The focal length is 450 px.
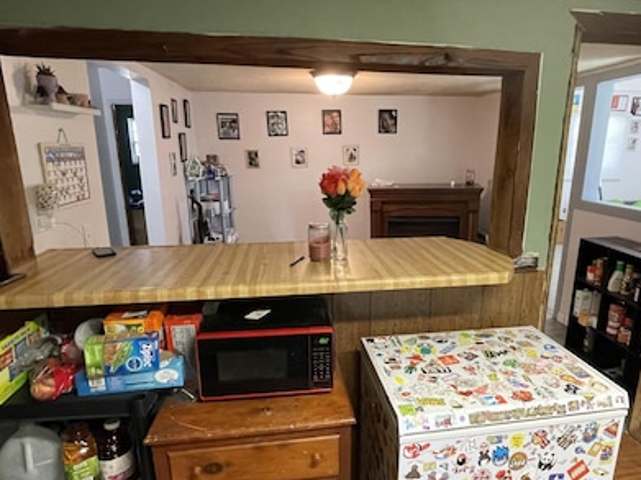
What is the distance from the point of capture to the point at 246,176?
18.7 feet

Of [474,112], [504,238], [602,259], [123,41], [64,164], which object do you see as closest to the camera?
[123,41]

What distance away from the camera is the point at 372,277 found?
57.2 inches

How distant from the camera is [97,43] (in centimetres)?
145

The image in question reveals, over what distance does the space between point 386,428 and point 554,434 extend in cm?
51

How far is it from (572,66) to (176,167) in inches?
147

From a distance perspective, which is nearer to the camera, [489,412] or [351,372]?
[489,412]

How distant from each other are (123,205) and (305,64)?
3523mm

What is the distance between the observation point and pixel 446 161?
574cm

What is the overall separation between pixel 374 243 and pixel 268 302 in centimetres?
57

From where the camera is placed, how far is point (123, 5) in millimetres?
1448

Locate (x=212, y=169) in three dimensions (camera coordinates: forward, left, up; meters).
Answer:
(5.31, 1.19, 0.78)

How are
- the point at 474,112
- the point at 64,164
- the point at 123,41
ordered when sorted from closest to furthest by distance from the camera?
1. the point at 123,41
2. the point at 64,164
3. the point at 474,112

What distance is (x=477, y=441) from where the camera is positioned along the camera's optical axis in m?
1.23

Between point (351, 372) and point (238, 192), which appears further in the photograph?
point (238, 192)

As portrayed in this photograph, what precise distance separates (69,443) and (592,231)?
3361 mm

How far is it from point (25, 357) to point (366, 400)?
1.13m

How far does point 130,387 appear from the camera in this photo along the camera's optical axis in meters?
1.39

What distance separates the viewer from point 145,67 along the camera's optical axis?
12.0 feet

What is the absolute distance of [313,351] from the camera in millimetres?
1460

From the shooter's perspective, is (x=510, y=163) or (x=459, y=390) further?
(x=510, y=163)

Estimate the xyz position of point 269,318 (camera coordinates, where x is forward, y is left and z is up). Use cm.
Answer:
(152, 16, -27)

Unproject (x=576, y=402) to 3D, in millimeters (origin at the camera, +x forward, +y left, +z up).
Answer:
(1239, -758, -480)
